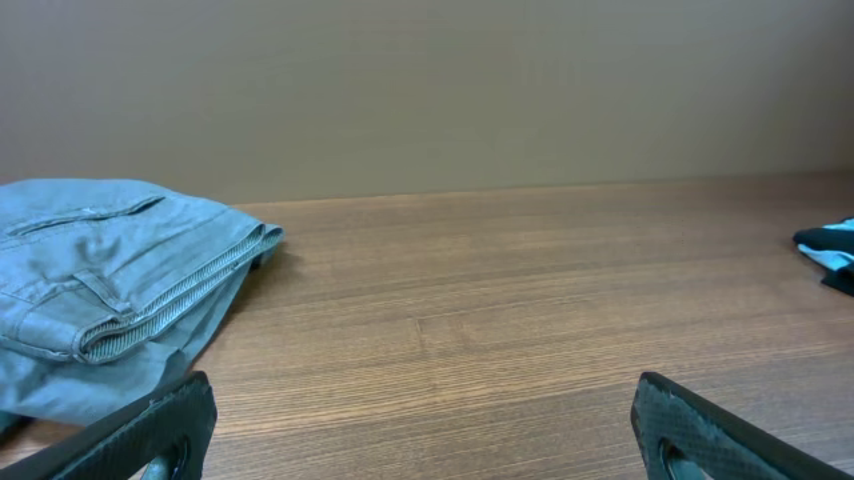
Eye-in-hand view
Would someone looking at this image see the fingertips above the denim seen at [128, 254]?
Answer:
no
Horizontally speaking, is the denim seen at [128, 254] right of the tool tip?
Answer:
no
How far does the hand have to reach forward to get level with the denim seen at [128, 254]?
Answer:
0.23 m
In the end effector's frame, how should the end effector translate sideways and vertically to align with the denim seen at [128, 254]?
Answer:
0.24 m left, then 0.09 m down
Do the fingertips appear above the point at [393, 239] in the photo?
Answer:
no
